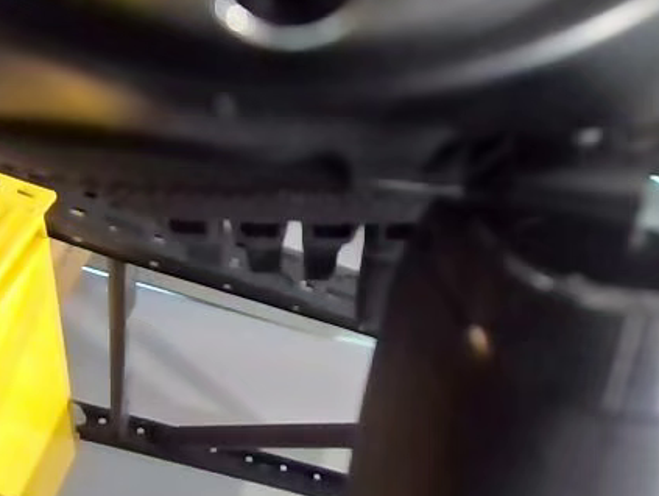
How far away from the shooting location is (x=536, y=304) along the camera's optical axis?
47 mm

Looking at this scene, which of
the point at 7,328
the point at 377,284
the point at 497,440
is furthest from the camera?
the point at 7,328

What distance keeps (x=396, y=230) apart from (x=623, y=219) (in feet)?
0.102

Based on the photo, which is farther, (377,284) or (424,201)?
(377,284)

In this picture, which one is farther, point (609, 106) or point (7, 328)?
point (7, 328)

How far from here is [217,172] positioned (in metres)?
0.061

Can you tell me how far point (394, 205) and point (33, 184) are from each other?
1.117 ft

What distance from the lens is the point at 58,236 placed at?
12.39 inches

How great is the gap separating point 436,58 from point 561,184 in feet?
0.067

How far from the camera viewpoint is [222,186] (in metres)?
0.065

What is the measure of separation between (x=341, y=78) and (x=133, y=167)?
0.028 m

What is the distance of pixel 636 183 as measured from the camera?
5.7 centimetres

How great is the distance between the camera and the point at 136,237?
0.330 m

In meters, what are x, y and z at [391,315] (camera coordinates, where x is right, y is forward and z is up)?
(0.008, 0.062, -0.009)

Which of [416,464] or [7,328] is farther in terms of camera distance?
[7,328]

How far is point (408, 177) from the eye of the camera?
62mm

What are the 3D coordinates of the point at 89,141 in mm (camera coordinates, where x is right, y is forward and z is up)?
(-29, 57, 13)

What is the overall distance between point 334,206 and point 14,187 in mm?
332

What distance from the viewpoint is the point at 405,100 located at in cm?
5.5

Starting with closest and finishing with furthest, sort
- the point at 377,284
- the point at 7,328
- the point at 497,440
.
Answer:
the point at 497,440
the point at 377,284
the point at 7,328

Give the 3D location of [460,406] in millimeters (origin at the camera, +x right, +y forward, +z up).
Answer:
(14, 50, -17)

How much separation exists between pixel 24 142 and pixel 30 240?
0.299 m

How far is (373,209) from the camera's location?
6.8cm
